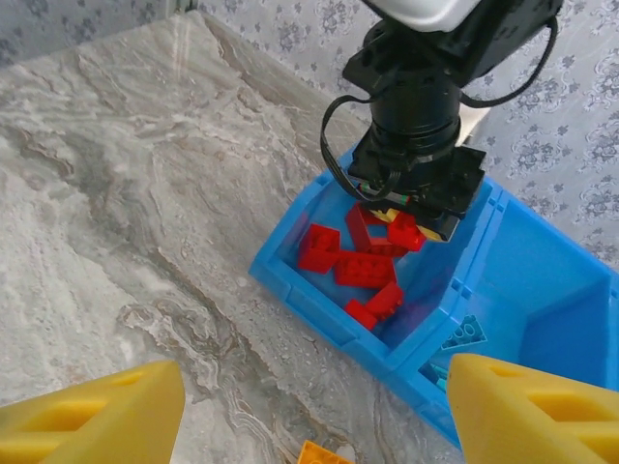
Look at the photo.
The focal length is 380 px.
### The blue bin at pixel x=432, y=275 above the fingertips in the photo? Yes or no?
Yes

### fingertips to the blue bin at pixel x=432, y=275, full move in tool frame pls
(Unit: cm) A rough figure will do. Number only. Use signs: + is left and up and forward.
(-12, -13, 25)

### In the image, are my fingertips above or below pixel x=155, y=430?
Above

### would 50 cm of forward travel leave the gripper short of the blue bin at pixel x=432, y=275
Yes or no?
No

